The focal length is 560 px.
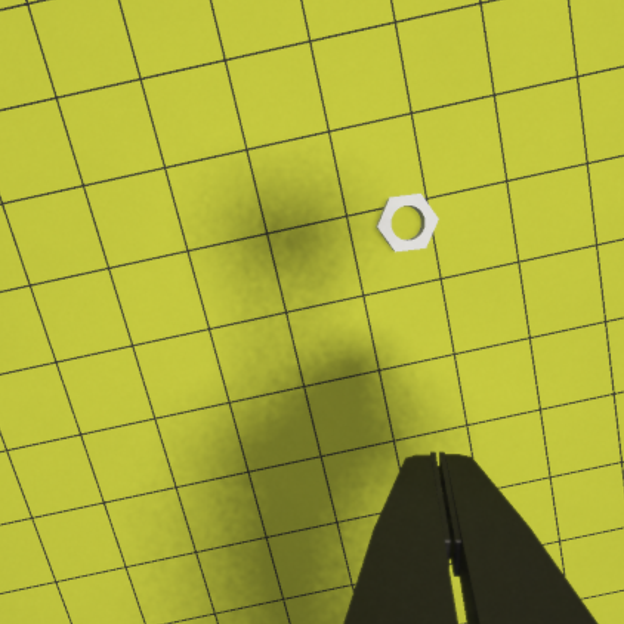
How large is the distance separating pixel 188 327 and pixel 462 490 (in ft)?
0.500

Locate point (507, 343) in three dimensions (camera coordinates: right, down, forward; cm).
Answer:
(7.8, 1.3, 21.5)

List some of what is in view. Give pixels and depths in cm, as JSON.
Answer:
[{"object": "nut", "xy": [425, 226], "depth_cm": 20.0}]

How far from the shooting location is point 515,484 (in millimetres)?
224

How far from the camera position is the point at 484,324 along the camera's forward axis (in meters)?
0.215

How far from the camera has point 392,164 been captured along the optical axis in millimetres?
207

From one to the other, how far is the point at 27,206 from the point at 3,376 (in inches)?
2.63

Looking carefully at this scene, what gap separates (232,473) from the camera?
0.748 feet

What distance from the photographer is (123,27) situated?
204 mm

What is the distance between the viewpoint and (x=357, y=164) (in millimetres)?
208

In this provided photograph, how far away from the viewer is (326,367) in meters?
0.220

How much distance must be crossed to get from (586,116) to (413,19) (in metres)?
0.072

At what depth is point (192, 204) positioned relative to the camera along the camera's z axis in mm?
212

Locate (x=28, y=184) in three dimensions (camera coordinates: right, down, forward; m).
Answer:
(-0.103, -0.046, 0.214)
